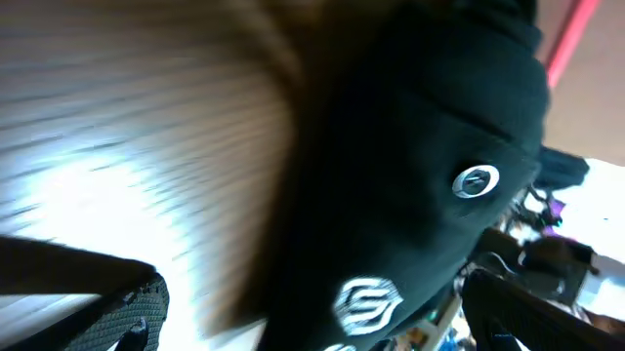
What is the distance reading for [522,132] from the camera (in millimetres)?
104

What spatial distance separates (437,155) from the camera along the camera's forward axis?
106mm

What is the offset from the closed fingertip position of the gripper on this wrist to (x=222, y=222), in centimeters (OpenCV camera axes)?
(-3.1, -1.8, 1.3)

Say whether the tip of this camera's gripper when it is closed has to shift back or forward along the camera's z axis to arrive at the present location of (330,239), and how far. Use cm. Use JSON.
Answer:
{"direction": "forward", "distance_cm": 2.7}

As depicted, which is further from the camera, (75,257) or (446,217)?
(446,217)

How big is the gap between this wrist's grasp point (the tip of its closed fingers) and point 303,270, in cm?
3.6

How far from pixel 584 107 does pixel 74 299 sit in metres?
0.894

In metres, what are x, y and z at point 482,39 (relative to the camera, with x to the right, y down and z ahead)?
(0.054, -0.044, 0.101)

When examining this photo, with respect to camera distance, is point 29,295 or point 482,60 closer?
point 29,295

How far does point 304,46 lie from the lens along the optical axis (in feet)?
0.337

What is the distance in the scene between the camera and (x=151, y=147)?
78 millimetres

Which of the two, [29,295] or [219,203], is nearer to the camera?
[29,295]

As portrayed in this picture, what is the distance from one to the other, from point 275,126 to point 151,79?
0.044 m

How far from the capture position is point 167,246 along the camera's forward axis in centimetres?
9.4

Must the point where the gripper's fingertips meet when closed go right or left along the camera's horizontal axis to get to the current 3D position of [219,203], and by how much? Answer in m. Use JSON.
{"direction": "left", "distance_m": 0.030}

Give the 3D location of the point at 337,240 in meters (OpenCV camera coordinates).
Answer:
(0.009, 0.024, 0.121)

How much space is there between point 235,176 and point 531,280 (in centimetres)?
46.3

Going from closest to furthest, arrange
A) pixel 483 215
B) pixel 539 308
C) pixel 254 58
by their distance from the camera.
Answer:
pixel 539 308
pixel 254 58
pixel 483 215

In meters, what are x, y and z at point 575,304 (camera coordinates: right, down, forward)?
(0.326, 0.161, 0.392)

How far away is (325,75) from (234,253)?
0.248 feet

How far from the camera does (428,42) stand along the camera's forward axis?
0.106 metres

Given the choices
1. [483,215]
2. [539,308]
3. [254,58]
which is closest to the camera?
[539,308]

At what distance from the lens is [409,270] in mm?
117

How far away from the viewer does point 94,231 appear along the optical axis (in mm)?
76

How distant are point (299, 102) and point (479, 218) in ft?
0.253

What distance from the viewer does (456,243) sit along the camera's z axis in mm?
116

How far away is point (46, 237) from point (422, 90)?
110mm
